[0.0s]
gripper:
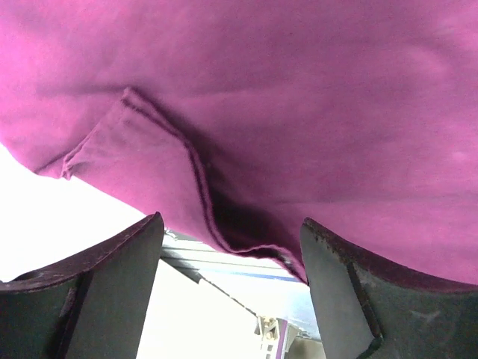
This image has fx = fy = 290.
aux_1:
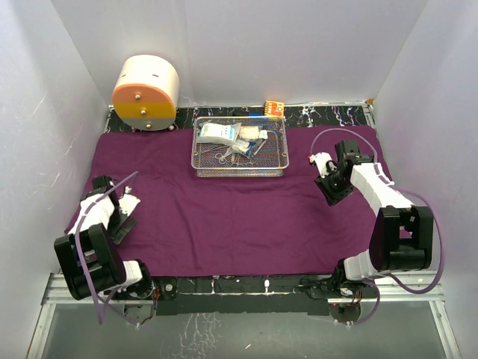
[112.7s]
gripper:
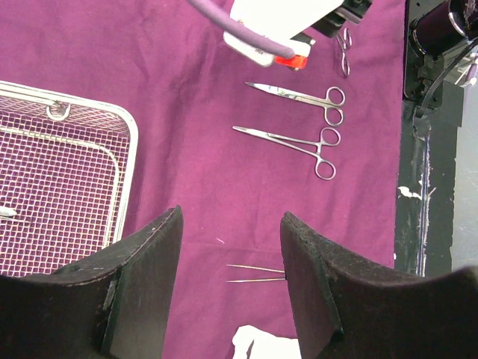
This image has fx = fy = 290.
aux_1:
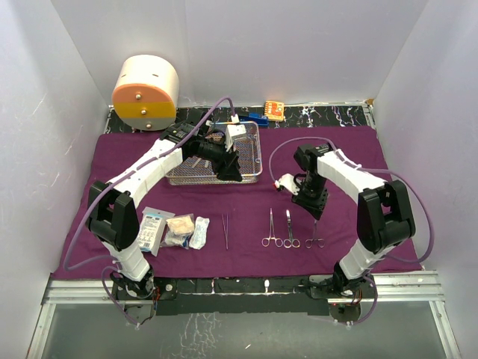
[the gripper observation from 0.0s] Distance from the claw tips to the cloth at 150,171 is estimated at 5.2 cm.
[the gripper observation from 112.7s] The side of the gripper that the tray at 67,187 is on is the left.
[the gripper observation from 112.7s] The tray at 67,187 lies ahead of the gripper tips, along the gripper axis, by 9.5 cm.
